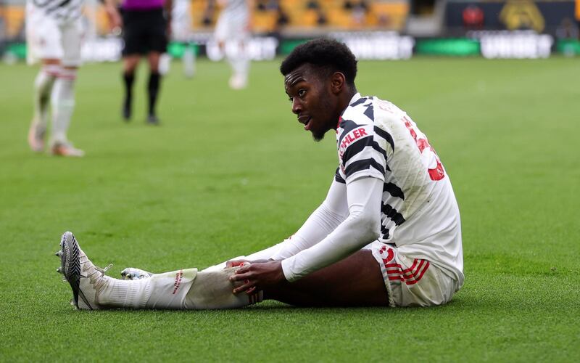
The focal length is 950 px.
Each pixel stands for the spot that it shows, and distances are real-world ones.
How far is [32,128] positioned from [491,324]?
7.66m

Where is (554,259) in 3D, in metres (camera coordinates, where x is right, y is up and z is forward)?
(1.47, -0.43, 5.28)

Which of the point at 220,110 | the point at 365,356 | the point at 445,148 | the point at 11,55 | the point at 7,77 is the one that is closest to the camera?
the point at 365,356

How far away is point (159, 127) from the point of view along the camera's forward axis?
13203 millimetres

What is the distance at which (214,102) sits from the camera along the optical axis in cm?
1761

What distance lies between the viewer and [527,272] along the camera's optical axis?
4.97 metres

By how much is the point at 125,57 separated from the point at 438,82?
10390 mm

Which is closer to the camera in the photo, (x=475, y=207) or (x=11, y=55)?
(x=475, y=207)

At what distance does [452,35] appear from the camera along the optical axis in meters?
35.9

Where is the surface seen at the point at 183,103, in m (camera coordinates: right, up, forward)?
(-1.95, 1.42, 17.28)

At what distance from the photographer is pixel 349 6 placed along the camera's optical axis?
42.0 meters

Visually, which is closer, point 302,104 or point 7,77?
point 302,104

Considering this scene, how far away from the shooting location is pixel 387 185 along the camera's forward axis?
4000 mm

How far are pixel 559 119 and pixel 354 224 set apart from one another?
35.0 feet

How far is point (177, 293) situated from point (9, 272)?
1.40 m

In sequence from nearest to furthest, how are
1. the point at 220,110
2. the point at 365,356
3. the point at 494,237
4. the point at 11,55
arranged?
the point at 365,356
the point at 494,237
the point at 220,110
the point at 11,55

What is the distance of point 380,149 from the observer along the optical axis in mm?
3838

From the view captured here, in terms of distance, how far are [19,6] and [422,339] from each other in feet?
137

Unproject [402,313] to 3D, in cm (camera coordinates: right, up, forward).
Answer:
(47, -56, 402)

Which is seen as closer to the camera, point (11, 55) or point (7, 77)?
point (7, 77)

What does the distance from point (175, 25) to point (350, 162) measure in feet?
78.0

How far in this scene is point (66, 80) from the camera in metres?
10.1

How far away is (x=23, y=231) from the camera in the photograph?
640 centimetres
